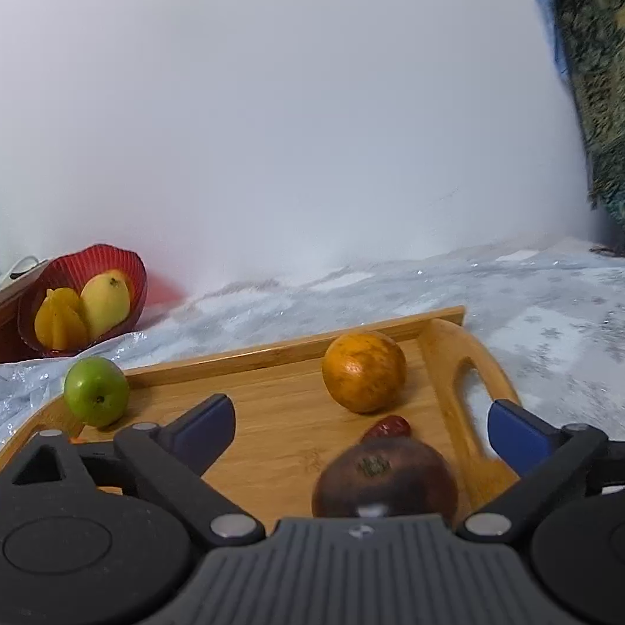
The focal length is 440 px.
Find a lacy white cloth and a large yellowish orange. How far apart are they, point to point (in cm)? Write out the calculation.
Lacy white cloth: pixel (597, 340), depth ≈ 31.4 cm
Large yellowish orange: pixel (362, 366), depth ≈ 25.9 cm
Offset in the image plane ≈ 18.8 cm
Depth offset = 31.4 - 25.9 = 5.5 cm
Straight-line distance = √(offset in the image plane² + depth offset²) = √(18.8² + 5.5²) = 19.6 cm
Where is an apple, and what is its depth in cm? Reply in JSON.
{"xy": [96, 393], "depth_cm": 29.1}
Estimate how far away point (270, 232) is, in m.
0.668
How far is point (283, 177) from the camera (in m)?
0.635
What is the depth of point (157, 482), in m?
0.066
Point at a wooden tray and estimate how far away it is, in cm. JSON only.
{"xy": [291, 427], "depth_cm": 27.9}
